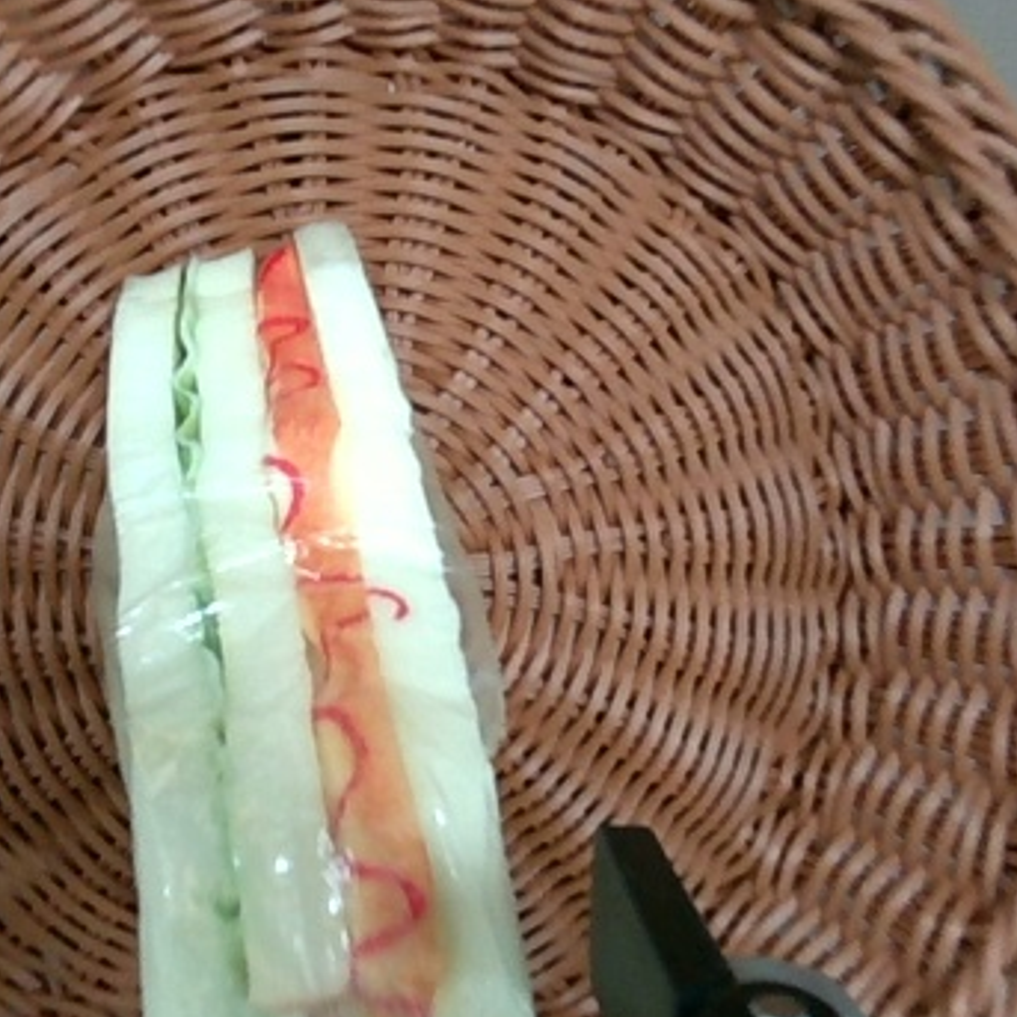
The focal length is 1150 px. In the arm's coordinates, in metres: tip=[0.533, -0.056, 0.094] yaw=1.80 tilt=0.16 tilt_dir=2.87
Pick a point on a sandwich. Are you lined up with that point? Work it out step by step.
Sandwich: pixel (283, 701)
Going straight down, the gripper lands at: (263, 846)
Gap right in the image ≈ 0.003 m
Gap up in the image ≈ 0.022 m
Image right, in the arm's axes = (cos(yaw), sin(yaw)) = (cos(1.80), sin(1.80)) = (-0.227, 0.974)
Image up, in the arm's axes = (-sin(yaw), cos(yaw)) = (-0.974, -0.227)
Move = gap right * image right + gap up * image up = 0.003 * (-0.227, 0.974) + 0.022 * (-0.974, -0.227) = (-0.022, -0.002) m
New position = tip + move = (0.533, -0.056) + (-0.022, -0.002) = (0.511, -0.058) m
Distance to move = sqrt((-0.022)^2 + (-0.002)^2) = 0.022 m
Lined up (within 0.02 m)? 0.022 >= 0.02, so no
